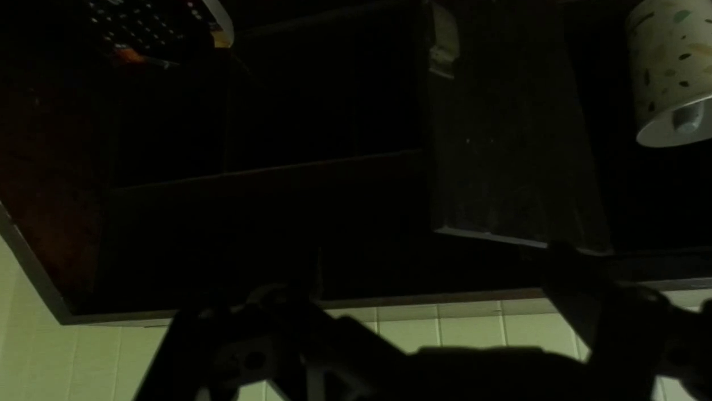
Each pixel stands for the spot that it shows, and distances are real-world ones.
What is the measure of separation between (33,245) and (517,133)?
0.36 m

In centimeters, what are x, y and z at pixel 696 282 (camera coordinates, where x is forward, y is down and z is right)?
(25.2, 5.0, 20.7)

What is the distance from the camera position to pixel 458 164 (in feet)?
0.69

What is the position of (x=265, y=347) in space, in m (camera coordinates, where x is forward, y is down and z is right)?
(0.102, 0.036, -0.022)

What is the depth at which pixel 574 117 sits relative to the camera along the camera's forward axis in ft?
0.95

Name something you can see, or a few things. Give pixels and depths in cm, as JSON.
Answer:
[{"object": "small door", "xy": [514, 133], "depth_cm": 24.7}]

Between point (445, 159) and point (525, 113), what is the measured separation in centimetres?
8.7

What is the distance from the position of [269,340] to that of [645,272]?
0.844ft

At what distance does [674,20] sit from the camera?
0.33 metres

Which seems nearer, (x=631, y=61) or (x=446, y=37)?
(x=446, y=37)

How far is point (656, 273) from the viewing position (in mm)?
258

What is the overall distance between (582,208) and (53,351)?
2.636 ft

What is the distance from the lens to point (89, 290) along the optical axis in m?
0.36

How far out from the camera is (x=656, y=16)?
1.111ft

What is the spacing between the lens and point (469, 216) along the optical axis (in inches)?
8.05

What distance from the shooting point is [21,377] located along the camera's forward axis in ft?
2.26

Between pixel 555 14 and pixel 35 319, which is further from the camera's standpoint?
pixel 35 319

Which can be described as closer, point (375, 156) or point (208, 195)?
point (375, 156)
